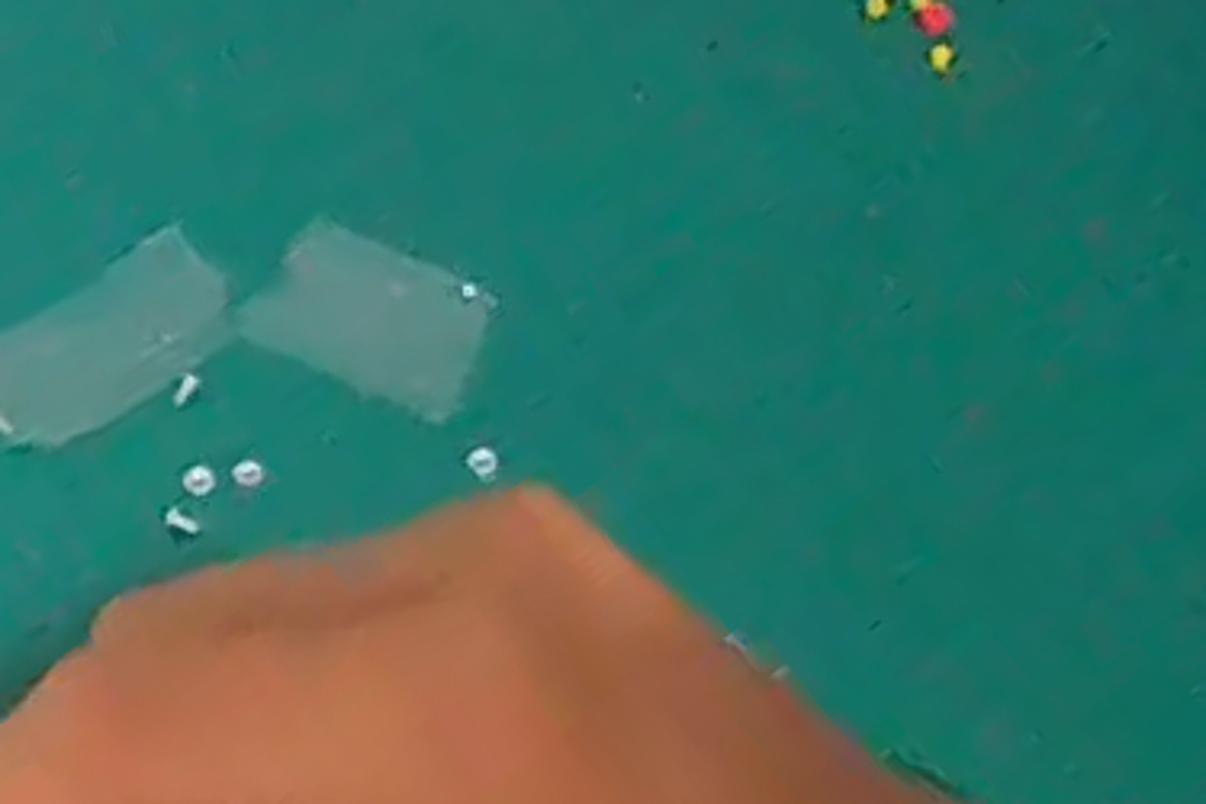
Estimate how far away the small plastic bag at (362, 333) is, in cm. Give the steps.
Edge pixels: (243, 302), (465, 397)
Physical size ≈ 6.3 cm
Size in the image = √((465 - 243)² + (397 - 302)²) = 241 px
Focal length ≈ 1800 px
Distance = focal length × physical size / size in the image = 1800 × 6.3 / 241 = 47.1 cm
